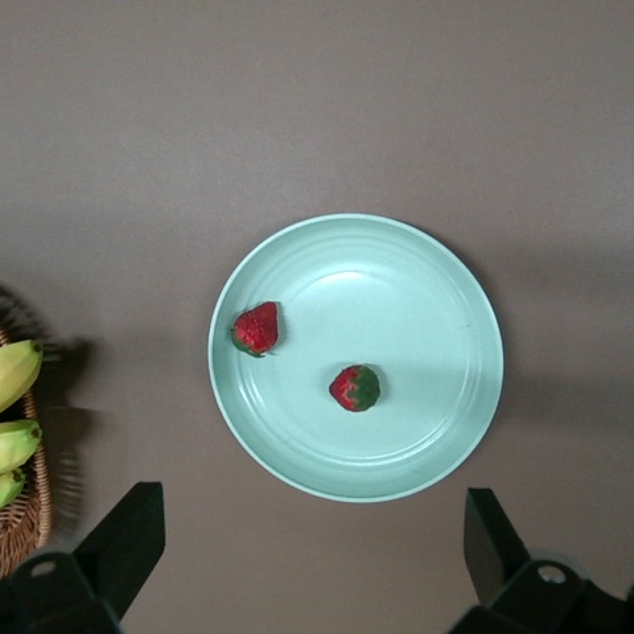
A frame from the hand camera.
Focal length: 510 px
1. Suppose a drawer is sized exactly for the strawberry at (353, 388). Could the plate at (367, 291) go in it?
No.
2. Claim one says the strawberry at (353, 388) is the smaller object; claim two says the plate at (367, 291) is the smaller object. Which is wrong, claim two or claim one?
Claim two.
